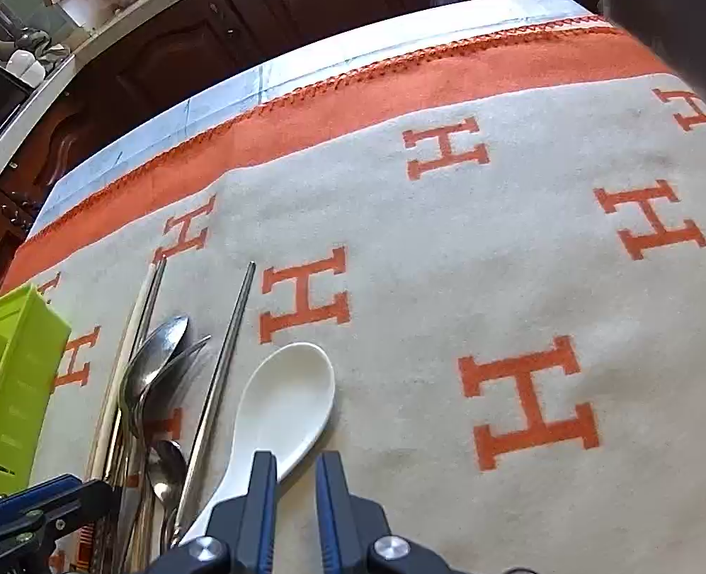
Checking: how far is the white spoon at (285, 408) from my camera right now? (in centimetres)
16.8 centimeters
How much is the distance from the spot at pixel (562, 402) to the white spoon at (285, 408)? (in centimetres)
10.8 centimeters
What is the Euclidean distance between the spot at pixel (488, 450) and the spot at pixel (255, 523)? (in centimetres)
8.8 centimeters
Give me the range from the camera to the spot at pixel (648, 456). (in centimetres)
11.6 centimeters
